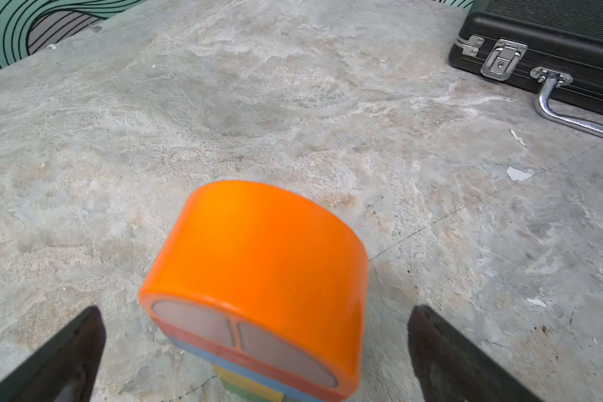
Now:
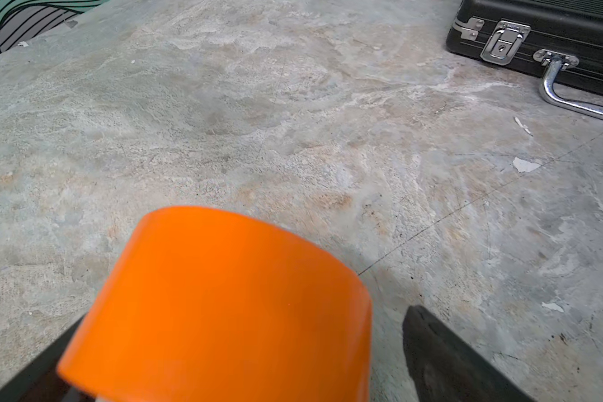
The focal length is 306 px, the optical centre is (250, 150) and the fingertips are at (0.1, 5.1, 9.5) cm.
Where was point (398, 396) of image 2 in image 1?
[392, 373]
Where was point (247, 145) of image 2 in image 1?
[259, 147]
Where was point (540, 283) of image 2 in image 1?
[527, 281]
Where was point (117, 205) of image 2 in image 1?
[140, 197]
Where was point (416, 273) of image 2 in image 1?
[412, 267]
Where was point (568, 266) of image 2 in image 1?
[553, 266]
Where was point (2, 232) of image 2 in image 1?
[37, 216]
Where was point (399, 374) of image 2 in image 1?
[394, 355]
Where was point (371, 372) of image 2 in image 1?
[367, 349]
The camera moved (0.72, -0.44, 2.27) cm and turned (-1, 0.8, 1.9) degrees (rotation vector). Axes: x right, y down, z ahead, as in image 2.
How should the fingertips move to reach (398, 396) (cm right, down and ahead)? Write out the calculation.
Match in image 1: (392, 373)
Lens distortion: small
Without the rotation = (392, 373) rotated by (1, -0.8, -1.9) degrees = (392, 359)
Disparity in y = 359 − 396 = -37 px
Pixels from centre = 359 − 150 = 209 px
Depth = (focal length × move down − pixels from centre × move ahead) / disparity = (306 × (-0.44) − 209 × 2.27) / (-37) = (-134.64 − 474.43) / (-37) = -609.07 / (-37) = 16.5 cm
Right of the camera ≈ 7.9 cm
Down from the camera ≈ 12.4 cm
From the fingertips = (right, down, depth) − fingertips = (7.9, 12.4, 16.5) − (0.1, 5.1, 9.5) = (7.8, 7.3, 7.0) cm
Is that point where the fingertips would close? no
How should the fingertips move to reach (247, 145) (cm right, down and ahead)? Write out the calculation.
Match in image 1: (259, 147)
Lens distortion: small
Without the rotation = (259, 147) rotated by (1, -0.8, -1.9) degrees = (255, 141)
Disparity in x = 255 − 247 = 8 px, too small to triangulate
Depth ≈ 27.8 cm
Right of the camera = (x − centre x) × depth / focal length = (247 − 250) × 27.8 / 306 = -0.3 cm
Down from the camera = (y − centre y) × depth / focal length = (145 − 150) × 27.8 / 306 = -0.5 cm
From the fingertips = (right, down, depth) − fingertips = (-0.3, -0.5, 27.8) − (0.1, 5.1, 9.5) = (-0.4, -5.6, 18.3) cm
Is that point where the fingertips would close? no
